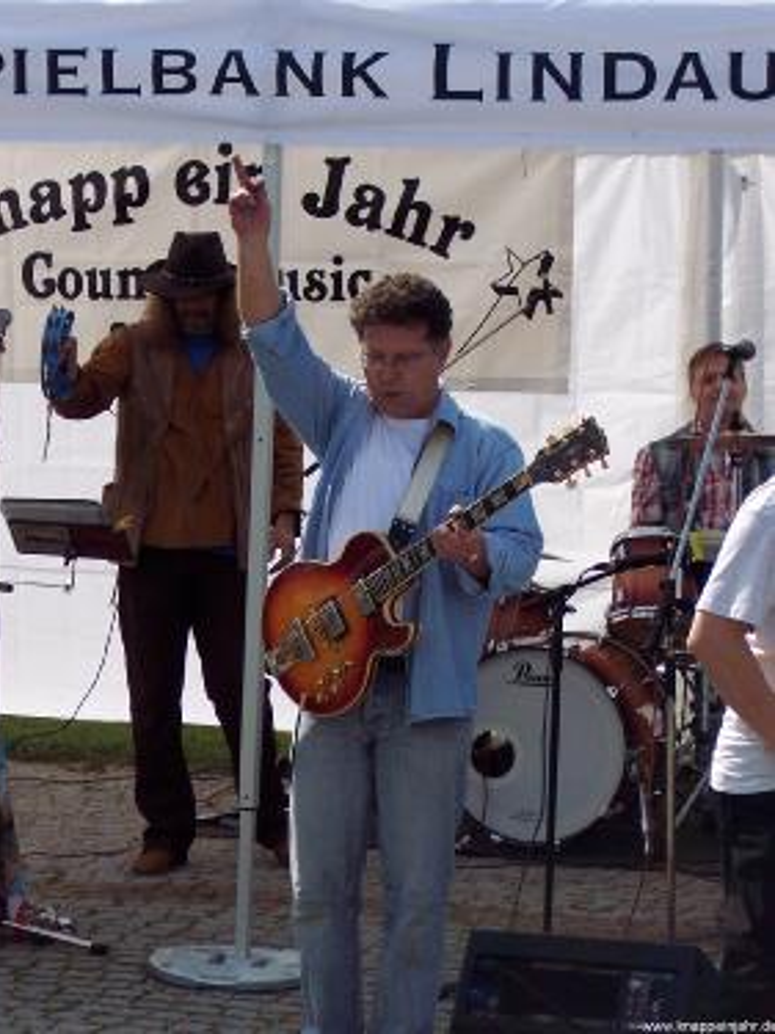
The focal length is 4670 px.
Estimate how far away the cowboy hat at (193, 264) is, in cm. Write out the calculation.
Opposite edges: (142, 272), (234, 272)
Physical size ~ 25.9 cm
Size in the image = 234 - 142 = 92 px
Distance = focal length * physical size / size in the image = 4670 * 25.9 / 92 = 1314.7 cm
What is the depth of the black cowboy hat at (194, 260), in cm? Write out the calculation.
Opposite edges: (142, 273), (234, 273)
Physical size ~ 25.8 cm
Size in the image = 234 - 142 = 92 px
Distance = focal length * physical size / size in the image = 4670 * 25.8 / 92 = 1309.6 cm
